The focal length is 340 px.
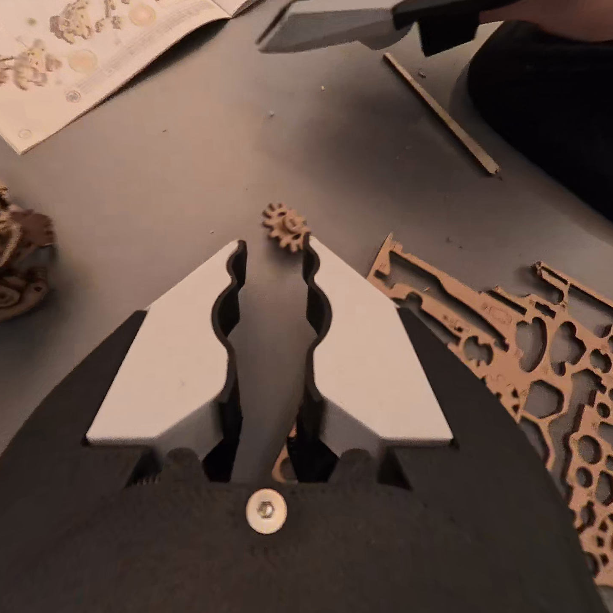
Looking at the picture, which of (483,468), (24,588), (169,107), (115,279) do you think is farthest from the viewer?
(169,107)

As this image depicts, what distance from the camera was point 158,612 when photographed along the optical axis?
4.4cm

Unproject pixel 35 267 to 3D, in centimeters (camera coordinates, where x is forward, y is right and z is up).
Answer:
(14.3, -12.2, 1.8)

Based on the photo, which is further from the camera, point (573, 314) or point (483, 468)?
point (573, 314)

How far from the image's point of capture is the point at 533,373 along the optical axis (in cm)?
19.3

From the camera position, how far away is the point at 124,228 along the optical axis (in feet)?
0.545

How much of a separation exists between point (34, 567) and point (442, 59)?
30.0 cm

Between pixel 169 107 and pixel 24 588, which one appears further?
pixel 169 107

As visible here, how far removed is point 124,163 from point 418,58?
0.663 ft

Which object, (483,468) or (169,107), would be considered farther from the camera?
(169,107)

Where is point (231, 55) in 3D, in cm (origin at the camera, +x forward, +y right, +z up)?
(19.5, -4.7, 15.6)

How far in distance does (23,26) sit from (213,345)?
237mm

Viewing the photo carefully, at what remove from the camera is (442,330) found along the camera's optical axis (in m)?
0.192

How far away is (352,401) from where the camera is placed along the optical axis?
73mm

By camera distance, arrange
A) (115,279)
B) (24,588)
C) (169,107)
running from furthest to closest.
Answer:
(169,107)
(115,279)
(24,588)

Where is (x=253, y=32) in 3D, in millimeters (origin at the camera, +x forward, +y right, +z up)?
(201, -35, 176)

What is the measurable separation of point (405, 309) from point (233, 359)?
0.159 feet

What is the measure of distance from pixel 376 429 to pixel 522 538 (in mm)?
24

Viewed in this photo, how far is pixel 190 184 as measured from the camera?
177mm

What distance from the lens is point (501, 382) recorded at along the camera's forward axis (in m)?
0.189

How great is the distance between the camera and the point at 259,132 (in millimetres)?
190

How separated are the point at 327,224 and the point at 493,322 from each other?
0.103 metres

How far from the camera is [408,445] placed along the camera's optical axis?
68 mm
